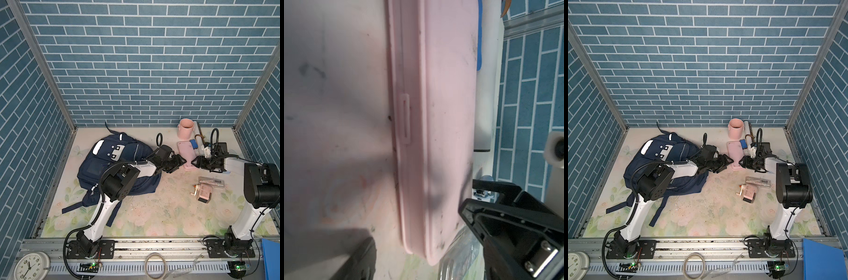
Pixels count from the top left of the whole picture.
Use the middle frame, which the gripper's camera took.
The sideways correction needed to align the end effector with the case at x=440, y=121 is 0.4 inches right.
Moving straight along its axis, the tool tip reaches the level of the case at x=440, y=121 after 1.4 inches.
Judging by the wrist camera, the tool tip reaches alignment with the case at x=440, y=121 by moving up.
